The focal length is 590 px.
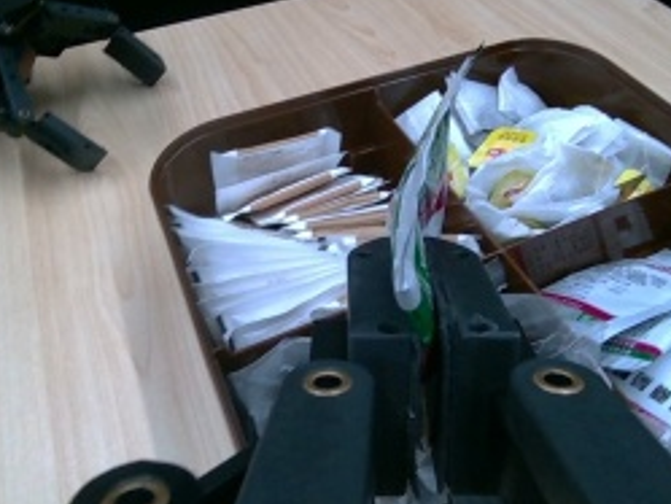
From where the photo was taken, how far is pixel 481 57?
335 mm

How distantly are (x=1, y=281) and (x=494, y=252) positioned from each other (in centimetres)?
25.1

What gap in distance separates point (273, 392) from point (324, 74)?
0.29 meters

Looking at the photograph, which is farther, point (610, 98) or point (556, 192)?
point (610, 98)

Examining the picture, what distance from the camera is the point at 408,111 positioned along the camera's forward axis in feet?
1.07

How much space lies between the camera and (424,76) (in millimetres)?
323

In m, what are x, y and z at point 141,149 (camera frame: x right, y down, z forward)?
(-0.124, -0.066, 0.381)

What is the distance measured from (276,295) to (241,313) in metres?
0.01

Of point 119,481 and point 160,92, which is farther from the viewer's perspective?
point 160,92

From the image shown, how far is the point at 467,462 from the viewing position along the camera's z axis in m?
0.08

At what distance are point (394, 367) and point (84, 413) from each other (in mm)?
225

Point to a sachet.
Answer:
(416,208)

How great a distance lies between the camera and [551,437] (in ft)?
0.20

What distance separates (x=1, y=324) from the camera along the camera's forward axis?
0.29 m

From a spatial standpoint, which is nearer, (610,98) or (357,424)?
(357,424)

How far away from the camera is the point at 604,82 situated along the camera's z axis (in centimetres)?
31.9

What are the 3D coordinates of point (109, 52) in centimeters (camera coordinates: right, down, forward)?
(-15.6, -13.8, 41.0)

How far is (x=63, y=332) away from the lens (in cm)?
28.9
